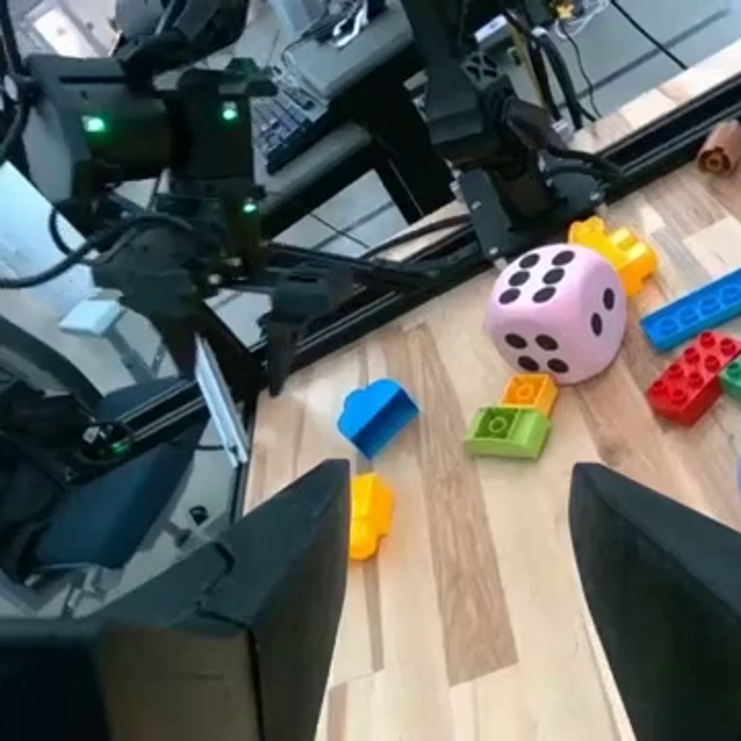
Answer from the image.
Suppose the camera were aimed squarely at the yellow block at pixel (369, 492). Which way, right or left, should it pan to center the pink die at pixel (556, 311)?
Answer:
right
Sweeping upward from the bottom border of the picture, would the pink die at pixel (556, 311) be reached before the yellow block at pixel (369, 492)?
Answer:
no
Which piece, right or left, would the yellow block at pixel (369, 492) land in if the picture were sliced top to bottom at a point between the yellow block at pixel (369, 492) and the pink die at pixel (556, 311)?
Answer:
left
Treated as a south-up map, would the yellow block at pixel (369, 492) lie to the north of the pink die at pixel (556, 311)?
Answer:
yes
